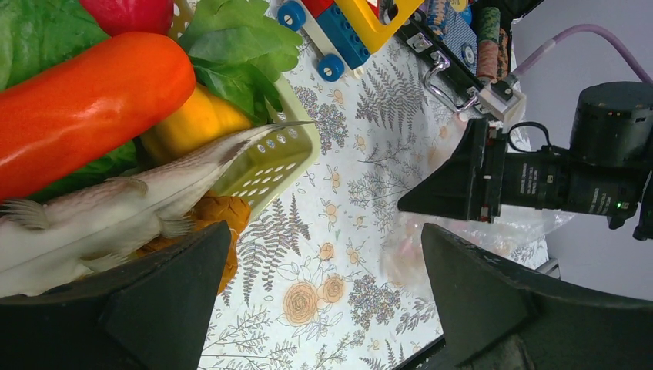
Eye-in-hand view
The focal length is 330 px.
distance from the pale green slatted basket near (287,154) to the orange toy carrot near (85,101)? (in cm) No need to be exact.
14
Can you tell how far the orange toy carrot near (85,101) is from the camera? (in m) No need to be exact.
0.14
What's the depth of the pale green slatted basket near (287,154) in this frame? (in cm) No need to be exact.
26
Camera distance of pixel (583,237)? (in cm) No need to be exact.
70
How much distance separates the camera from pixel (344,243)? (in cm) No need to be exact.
36
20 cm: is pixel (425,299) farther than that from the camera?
Yes.
